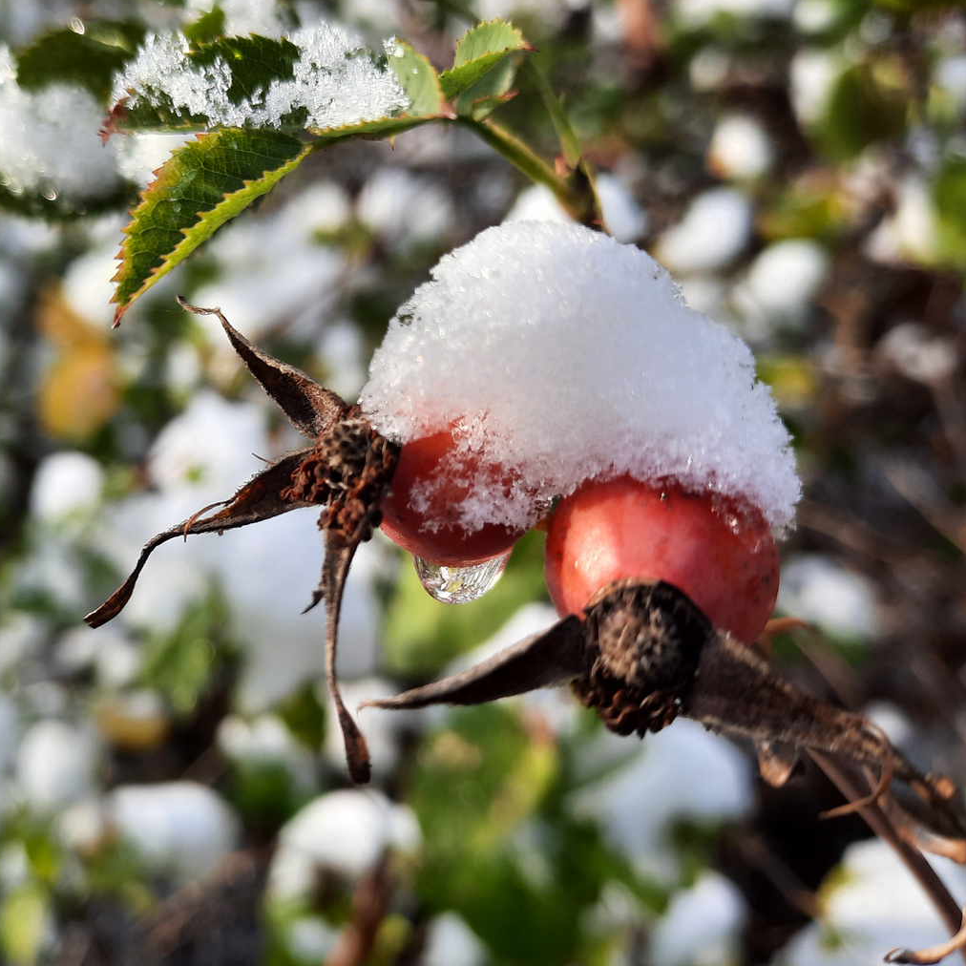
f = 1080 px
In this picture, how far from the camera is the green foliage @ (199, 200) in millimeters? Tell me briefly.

Roughly 59 millimeters.

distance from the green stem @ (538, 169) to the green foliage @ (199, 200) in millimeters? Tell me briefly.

That's roughly 21 millimeters.

